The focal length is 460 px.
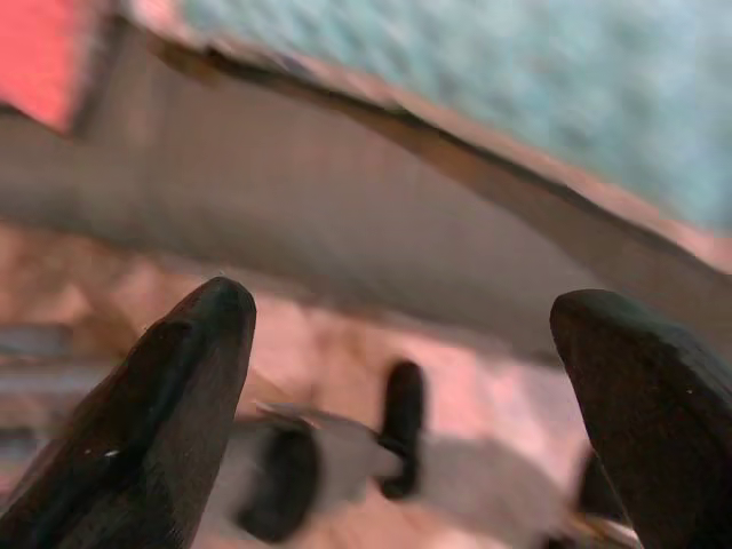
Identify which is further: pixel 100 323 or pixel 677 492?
pixel 100 323

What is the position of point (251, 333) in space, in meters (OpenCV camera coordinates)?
(-0.026, 0.014, 0.105)

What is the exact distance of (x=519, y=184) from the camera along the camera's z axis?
0.219 metres

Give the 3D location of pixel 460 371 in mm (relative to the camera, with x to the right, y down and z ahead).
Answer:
(138, 149, 679)

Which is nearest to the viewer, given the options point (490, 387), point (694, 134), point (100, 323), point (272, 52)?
point (694, 134)

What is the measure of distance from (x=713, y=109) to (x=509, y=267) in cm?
10.3

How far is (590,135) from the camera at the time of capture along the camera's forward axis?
19.5 centimetres

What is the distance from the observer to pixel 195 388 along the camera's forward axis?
67 millimetres

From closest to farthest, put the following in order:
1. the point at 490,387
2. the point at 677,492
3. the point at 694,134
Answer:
the point at 677,492
the point at 694,134
the point at 490,387

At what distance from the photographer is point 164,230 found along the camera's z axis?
0.394 m

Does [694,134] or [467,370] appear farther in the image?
[467,370]

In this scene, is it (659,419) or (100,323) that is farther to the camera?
(100,323)

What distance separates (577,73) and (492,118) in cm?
4.2

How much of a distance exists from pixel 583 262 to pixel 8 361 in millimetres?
1009

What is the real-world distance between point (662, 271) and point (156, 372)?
0.689 feet

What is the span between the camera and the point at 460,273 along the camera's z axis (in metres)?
0.252

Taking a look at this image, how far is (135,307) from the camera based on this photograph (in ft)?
3.298

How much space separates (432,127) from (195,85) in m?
0.201

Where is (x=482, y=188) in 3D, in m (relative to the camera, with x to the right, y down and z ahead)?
(0.057, -0.040, 0.228)

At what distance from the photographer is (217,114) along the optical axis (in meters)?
0.324

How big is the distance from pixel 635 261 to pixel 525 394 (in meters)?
0.477

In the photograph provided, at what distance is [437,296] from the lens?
0.271 m

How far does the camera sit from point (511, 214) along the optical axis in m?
0.224
